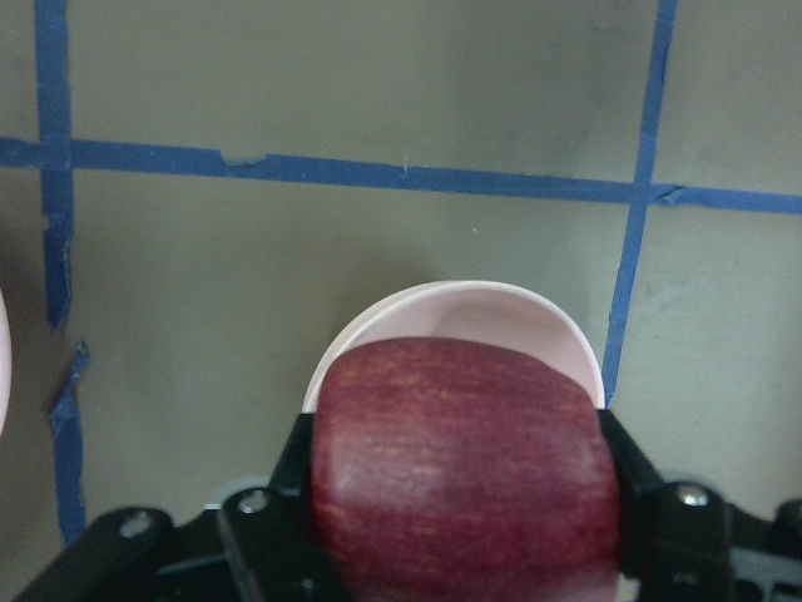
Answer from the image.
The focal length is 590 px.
Give the distance from the end effector fingertips to the apple @ x=464, y=470. Report lengths in metres. It's 0.043 meters.
